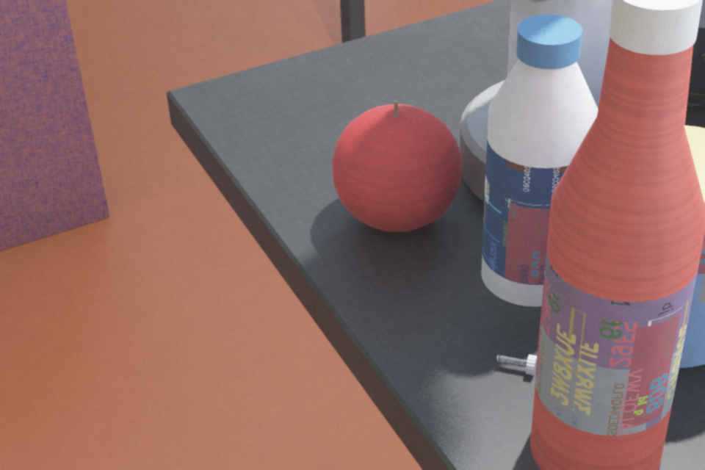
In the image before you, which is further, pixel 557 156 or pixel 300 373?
pixel 300 373

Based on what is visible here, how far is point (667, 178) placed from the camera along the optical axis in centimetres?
42.6

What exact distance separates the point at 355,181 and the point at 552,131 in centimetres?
12.8

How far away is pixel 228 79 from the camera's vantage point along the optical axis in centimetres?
81.9

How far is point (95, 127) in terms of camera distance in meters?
2.290

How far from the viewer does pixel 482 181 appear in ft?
2.237

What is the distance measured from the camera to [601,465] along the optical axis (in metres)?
0.506

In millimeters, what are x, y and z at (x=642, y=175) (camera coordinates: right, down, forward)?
(105, -22, 424)

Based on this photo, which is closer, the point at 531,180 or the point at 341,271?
the point at 531,180

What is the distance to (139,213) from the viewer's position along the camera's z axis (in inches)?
81.12

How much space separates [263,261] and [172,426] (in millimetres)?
382

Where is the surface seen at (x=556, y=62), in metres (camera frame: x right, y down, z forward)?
(0.095, -0.080, 0.543)

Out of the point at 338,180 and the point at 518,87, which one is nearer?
the point at 518,87

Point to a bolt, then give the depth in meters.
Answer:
(521,363), 0.578 meters

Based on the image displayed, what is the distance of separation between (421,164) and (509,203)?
6.5 centimetres

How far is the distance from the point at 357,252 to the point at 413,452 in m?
0.134

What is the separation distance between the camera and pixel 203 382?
5.654 ft

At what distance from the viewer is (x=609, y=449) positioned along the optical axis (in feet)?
1.637
